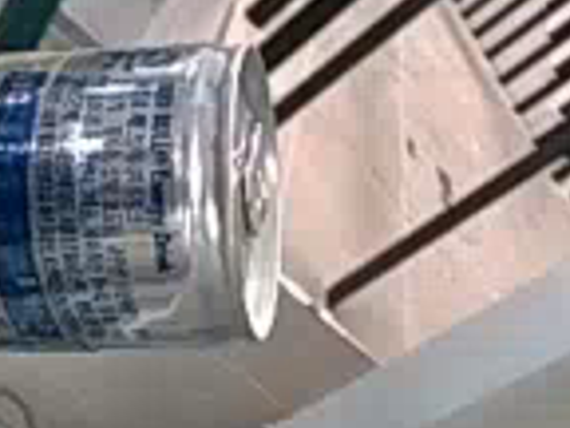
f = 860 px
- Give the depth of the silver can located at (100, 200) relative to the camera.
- Around 13.3 centimetres.
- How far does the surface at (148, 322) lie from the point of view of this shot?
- Around 14.3 centimetres.
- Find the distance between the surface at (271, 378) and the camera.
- Around 132.5 centimetres.
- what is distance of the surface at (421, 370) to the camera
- Around 28.4 centimetres.
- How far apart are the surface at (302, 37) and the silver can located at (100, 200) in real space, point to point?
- Around 129.2 centimetres.
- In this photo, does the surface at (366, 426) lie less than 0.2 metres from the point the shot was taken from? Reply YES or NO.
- NO.
